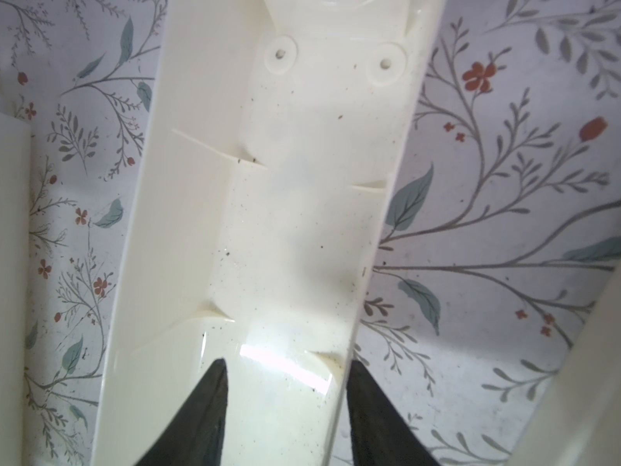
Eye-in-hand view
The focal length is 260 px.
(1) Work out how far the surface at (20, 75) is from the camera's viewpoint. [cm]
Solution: About 18.2 centimetres
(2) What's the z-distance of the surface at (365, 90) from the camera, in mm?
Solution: About 132 millimetres
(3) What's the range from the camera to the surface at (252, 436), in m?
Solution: About 0.150 metres
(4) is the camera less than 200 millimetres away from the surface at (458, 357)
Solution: Yes
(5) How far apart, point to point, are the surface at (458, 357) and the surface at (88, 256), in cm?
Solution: About 23.5 centimetres
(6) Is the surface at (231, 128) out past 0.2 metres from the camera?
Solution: No
